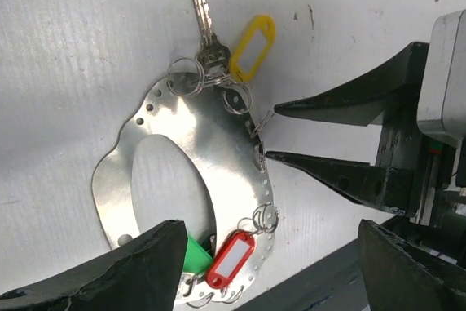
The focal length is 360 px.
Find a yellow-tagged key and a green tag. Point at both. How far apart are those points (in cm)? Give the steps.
Yellow-tagged key: at (248, 55), depth ≈ 24.2 cm
Green tag: at (198, 258), depth ≈ 25.6 cm
Gap across the image ≈ 14.6 cm
Depth gap = 25.6 − 24.2 = 1.4 cm
Straight-line distance = √(gap across the image² + depth gap²) = √(14.6² + 1.4²) = 14.7 cm
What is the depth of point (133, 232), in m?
0.224
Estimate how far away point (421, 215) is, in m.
0.167
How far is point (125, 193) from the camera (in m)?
0.214
